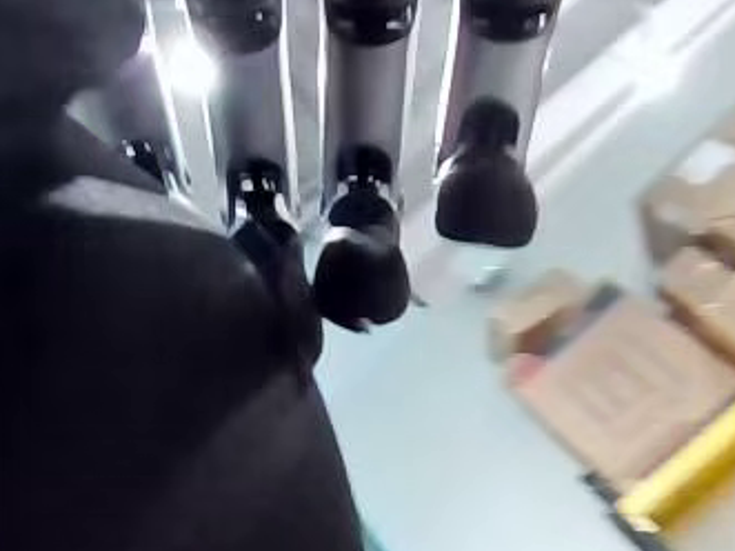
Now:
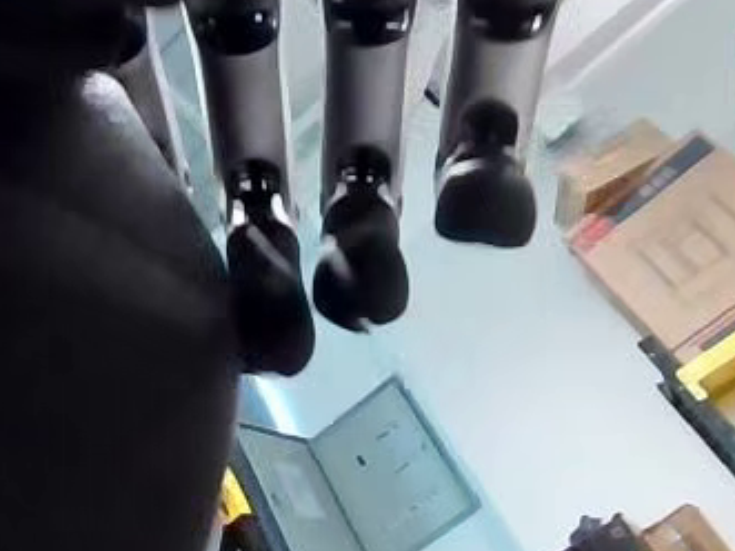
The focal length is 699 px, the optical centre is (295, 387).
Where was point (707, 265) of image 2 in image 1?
[631, 401]
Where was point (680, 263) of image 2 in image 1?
[607, 399]
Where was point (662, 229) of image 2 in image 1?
[587, 368]
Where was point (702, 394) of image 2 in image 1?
[649, 524]
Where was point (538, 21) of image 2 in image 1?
on the gripper
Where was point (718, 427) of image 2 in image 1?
out of view
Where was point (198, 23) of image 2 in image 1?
on the gripper
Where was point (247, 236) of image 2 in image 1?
on the gripper
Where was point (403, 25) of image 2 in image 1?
on the gripper
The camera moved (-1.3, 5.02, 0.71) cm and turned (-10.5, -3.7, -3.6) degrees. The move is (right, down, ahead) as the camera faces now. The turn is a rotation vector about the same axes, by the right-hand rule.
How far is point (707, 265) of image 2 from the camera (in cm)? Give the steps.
Match in image 1: (631, 401)
Lens distortion: small
With the camera's turn undone = (631, 401) rotated by (10.5, 3.7, 3.6) degrees = (695, 294)
Parallax in y = 294 - 265 = 29 px
Pixels from centre = 294 - 387 = -93 px
Depth = (focal length * move down - pixels from centre * move ahead) / parallax = (699 * 5.02 - (-93) * 0.71) / 29 = (3508.98 - (-66.03)) / 29 = 3575.01 / 29 = 123.3 cm
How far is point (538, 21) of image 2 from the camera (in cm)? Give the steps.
Match in image 1: it moves with the camera, so can't triangulate
Depth: about 9.4 cm
